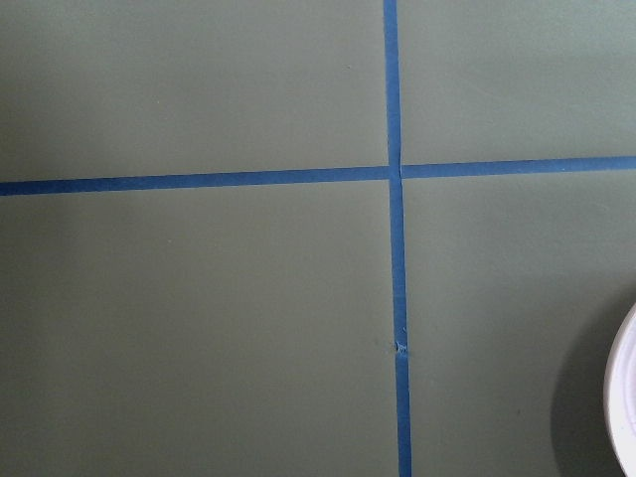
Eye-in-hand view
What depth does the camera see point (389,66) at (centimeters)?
34.5 centimeters
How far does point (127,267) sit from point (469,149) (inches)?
10.8 inches
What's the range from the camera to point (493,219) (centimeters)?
34.9 centimeters
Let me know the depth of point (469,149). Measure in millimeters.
347 millimeters
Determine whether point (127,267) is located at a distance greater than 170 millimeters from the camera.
yes
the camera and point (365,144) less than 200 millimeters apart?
no
